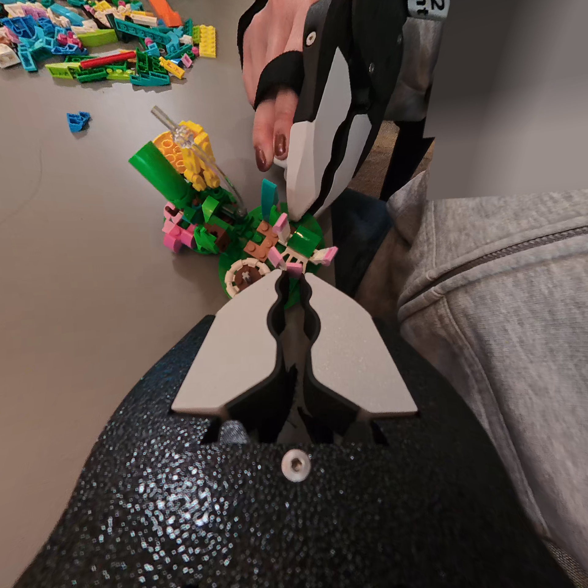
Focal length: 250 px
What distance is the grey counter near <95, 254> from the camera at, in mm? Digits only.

166

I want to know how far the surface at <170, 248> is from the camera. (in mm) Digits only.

163

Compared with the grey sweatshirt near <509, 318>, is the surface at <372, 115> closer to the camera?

No

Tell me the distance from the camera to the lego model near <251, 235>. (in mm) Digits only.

158

